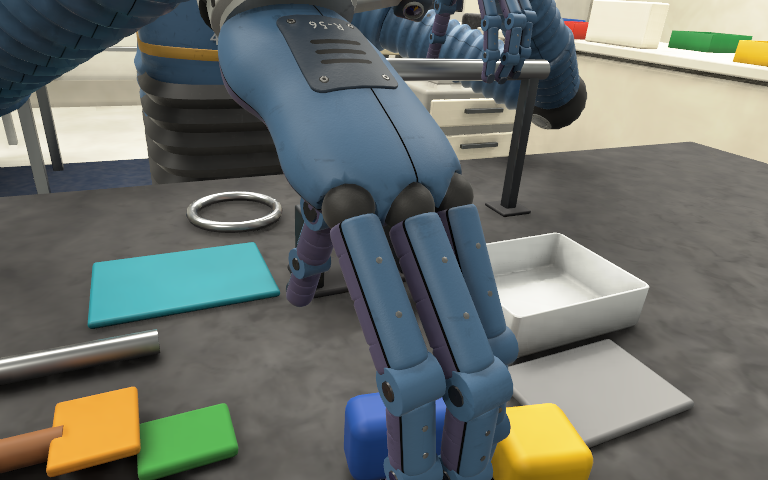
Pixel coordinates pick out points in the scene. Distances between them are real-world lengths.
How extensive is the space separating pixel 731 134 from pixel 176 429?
2.620 m

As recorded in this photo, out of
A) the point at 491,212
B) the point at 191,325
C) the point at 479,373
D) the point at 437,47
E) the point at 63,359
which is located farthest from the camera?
the point at 491,212

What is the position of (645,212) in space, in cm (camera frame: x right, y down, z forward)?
(40.2, -4.2, 79.8)

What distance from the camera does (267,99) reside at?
176 millimetres

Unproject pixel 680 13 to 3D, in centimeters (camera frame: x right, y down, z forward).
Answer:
(308.9, -236.0, 540.9)

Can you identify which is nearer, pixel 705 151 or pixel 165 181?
pixel 165 181

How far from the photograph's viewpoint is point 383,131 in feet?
0.550

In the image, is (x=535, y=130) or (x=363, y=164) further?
(x=535, y=130)

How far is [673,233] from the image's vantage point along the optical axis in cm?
72.9

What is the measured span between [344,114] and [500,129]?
2.396 metres

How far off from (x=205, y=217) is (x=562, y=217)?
1.645 ft

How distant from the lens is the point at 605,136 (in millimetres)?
2900

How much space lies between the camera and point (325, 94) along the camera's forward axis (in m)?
0.170

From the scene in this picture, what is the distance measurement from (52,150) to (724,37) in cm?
372.6

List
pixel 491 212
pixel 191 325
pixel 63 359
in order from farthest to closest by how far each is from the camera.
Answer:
pixel 491 212 > pixel 191 325 > pixel 63 359

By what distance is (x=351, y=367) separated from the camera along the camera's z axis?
0.428 meters

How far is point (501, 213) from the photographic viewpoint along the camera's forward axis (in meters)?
0.747

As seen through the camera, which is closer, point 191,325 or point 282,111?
point 282,111

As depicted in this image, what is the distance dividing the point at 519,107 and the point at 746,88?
6.782 feet

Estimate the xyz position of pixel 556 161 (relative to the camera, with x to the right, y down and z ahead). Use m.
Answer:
(0.342, -0.155, 1.028)

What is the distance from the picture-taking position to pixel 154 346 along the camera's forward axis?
1.368 feet

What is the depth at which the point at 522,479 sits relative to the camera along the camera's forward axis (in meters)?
0.298

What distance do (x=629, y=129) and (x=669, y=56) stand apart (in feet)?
1.356
